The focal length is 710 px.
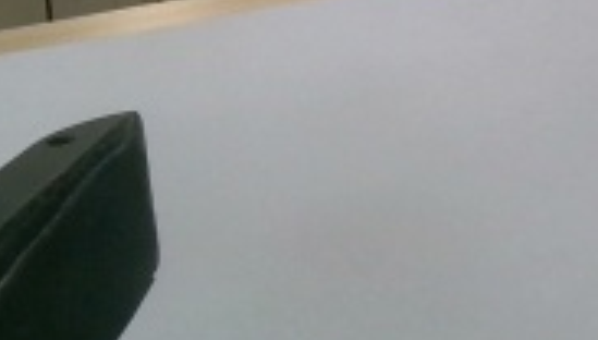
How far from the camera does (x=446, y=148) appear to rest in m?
0.293

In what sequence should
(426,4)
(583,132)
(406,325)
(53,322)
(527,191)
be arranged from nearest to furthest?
(53,322)
(406,325)
(527,191)
(583,132)
(426,4)

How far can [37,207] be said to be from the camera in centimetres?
7.3

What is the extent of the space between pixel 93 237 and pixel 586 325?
0.565ft

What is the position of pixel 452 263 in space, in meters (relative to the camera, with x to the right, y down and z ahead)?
(0.052, 0.031, 0.235)

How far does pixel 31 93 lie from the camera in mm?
351

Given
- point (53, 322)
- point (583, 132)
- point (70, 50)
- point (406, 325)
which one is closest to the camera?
point (53, 322)

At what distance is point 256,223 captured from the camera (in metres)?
0.259

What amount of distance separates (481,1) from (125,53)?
214mm

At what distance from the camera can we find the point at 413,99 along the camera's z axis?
12.91 inches

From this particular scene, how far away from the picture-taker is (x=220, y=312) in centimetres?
22.6

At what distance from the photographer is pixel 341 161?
0.945 feet

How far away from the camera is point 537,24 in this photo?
395 millimetres

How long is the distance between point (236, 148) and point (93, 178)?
8.69 inches

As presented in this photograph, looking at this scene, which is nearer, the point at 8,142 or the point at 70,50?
the point at 8,142

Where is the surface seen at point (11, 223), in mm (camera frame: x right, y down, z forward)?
(-26, 5, 70)

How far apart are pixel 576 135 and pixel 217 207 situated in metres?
0.154

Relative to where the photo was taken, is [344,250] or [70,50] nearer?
[344,250]

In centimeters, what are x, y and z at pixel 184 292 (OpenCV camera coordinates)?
(-3.4, 3.8, 23.4)

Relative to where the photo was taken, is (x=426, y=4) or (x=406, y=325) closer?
(x=406, y=325)

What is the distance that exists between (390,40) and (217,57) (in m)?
0.094

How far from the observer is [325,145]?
30.0 cm

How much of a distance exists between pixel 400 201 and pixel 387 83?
0.096 meters
